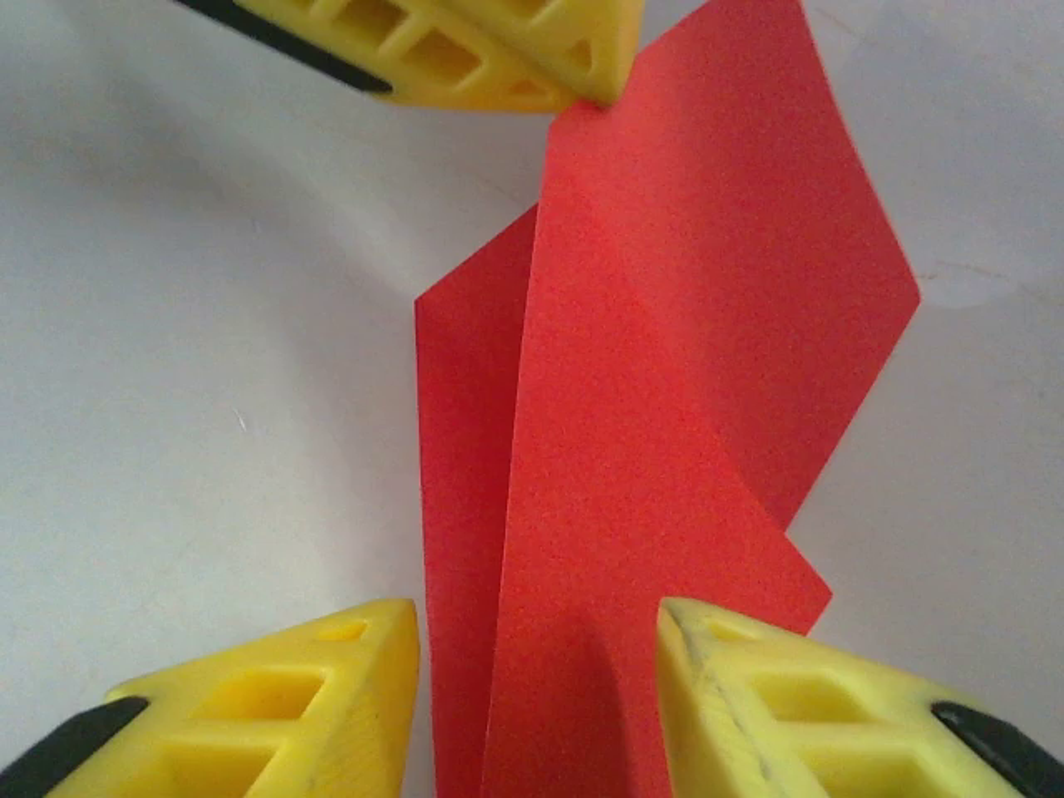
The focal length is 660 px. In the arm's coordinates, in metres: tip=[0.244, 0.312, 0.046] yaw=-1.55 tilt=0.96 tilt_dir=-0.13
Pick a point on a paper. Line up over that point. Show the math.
Paper: at (782, 291)
Spot straight below the gripper: (518, 645)
Error right in the picture ≈ 0.064 m
Error up in the picture ≈ 0.081 m
Picture right, in the arm's axes = (cos(yaw), sin(yaw)) = (cos(-1.55), sin(-1.55)) = (0.021, -1.000)
Picture up, in the arm's axes = (-sin(yaw), cos(yaw)) = (1.000, 0.021)
Move = error right × picture right + error up × picture up = 0.064 × (0.021, -1.000) + 0.081 × (1.000, 0.021) = (0.082, -0.062) m
Goal = tip + move = (0.244, 0.312) + (0.082, -0.062) = (0.326, 0.250) m
Distance to move = √(0.082² + (-0.062)²) = 0.103 m
Already lined up (within 0.02 m)? 0.103 ≥ 0.02, so no
